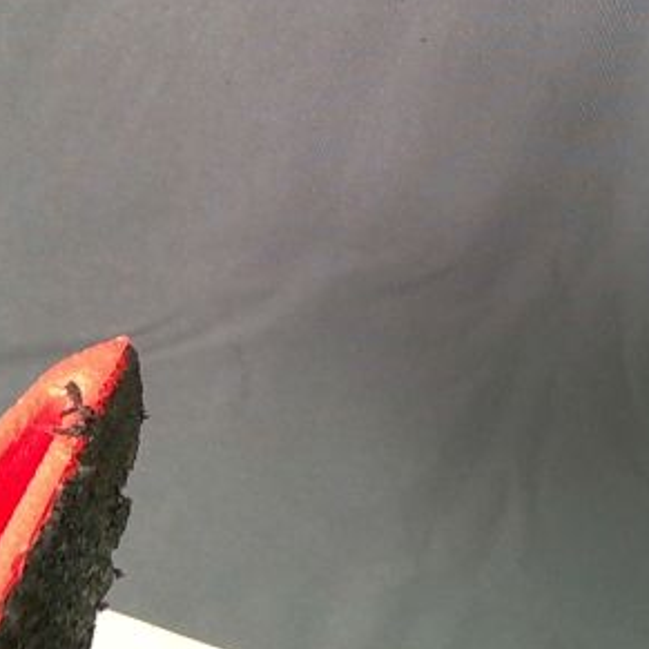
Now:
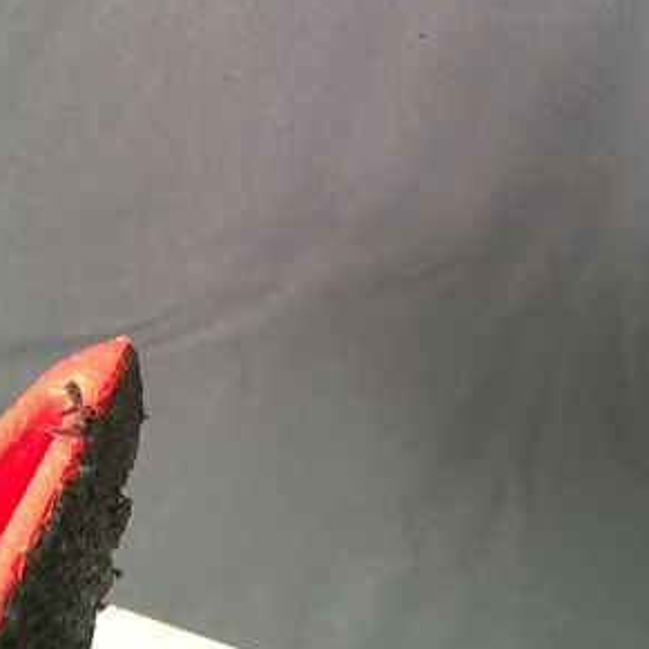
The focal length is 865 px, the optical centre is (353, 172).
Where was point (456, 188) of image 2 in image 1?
[457, 192]
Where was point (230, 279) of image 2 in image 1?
[231, 284]
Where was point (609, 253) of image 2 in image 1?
[612, 257]
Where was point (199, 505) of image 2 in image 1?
[200, 510]
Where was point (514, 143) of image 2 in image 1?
[516, 148]
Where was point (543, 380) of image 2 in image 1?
[545, 385]
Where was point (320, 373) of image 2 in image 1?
[321, 378]
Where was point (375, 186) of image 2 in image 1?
[377, 190]
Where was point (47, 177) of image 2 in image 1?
[48, 181]
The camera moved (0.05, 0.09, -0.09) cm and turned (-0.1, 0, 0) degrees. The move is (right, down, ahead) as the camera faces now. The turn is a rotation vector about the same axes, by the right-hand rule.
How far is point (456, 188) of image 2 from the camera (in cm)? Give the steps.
In image 1: (457, 192)
Lens distortion: small
Without the rotation = (457, 192) rotated by (0.1, 0, 0) degrees = (457, 190)
Disparity in y = 190 - 188 = 2 px, too small to triangulate
Estimated depth ≈ 22.3 cm
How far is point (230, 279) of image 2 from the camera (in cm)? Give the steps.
In image 1: (231, 284)
Lens distortion: small
Without the rotation = (231, 284) rotated by (0.1, 0, 0) degrees = (231, 282)
Disparity in y = 282 - 279 = 3 px, too small to triangulate
Estimated depth ≈ 23.0 cm
